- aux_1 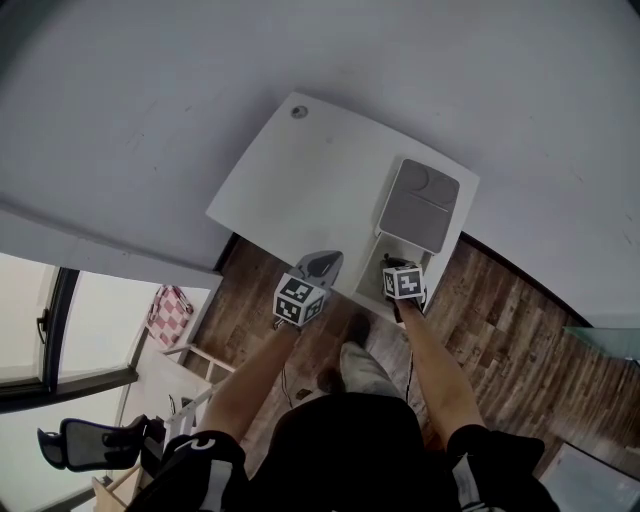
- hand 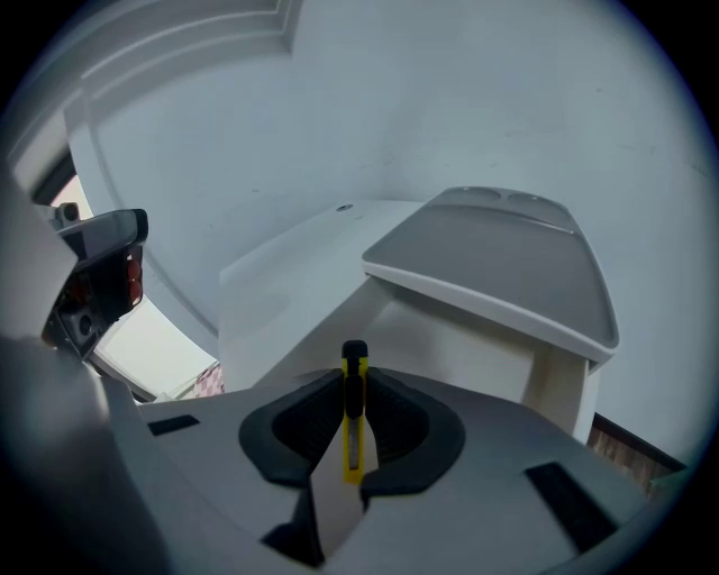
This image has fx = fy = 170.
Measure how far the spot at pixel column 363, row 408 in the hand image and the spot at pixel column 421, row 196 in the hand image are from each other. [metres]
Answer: Around 0.610 m, point to point.
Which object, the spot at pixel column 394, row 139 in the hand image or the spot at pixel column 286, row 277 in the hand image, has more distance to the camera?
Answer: It would be the spot at pixel column 394, row 139 in the hand image.
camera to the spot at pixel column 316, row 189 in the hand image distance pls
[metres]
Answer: The spot at pixel column 316, row 189 in the hand image sits about 0.771 m away.
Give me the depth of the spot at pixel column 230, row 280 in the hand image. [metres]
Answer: I'd say 0.414 m.
